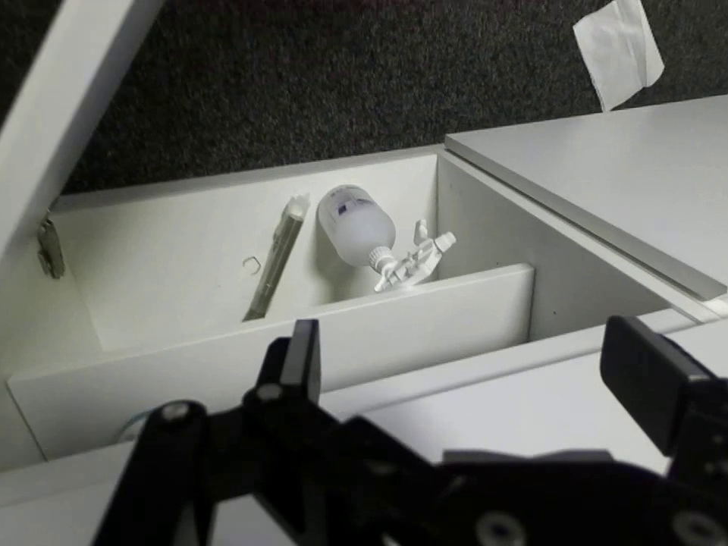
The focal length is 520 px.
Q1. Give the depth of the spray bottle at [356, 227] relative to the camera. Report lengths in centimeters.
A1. About 68.4 centimetres from the camera.

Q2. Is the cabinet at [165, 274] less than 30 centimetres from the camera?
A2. no

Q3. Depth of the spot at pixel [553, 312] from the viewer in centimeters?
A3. 59.0 centimetres from the camera.

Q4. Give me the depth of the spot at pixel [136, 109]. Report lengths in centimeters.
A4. Depth: 80.7 centimetres.

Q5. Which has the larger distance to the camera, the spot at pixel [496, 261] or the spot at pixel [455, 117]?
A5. That would be the spot at pixel [455, 117].

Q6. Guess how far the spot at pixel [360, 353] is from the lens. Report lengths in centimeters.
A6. It's roughly 59.0 centimetres from the lens.

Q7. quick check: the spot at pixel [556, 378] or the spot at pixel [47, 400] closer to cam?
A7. That would be the spot at pixel [556, 378].

